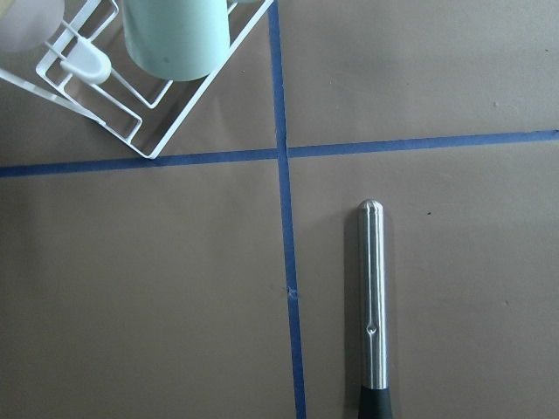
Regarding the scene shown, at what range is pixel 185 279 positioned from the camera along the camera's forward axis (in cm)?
38.8

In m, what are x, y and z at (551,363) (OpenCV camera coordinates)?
(0.266, 0.149, 0.396)

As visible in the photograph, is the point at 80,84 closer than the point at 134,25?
No

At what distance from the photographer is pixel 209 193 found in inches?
15.21

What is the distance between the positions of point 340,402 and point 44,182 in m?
0.353

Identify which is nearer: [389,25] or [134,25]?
[134,25]

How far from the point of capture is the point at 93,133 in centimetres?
38.2

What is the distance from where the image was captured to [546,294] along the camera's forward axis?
0.394 meters

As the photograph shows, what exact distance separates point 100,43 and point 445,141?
338 mm

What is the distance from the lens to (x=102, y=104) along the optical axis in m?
0.380

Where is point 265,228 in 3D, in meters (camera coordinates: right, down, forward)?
(-0.013, 0.016, 0.388)

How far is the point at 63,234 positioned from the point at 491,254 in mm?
410

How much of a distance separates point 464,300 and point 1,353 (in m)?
0.448

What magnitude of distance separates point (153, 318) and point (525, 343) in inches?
14.24

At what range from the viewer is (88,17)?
37.5cm

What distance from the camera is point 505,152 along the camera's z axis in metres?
0.389

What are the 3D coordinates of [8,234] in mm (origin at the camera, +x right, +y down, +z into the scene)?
(-258, 21, 384)

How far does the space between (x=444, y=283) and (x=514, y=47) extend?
0.235 metres

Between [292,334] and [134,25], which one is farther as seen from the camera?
[292,334]

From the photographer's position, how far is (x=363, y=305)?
0.379 metres

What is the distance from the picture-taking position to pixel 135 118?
0.379 metres
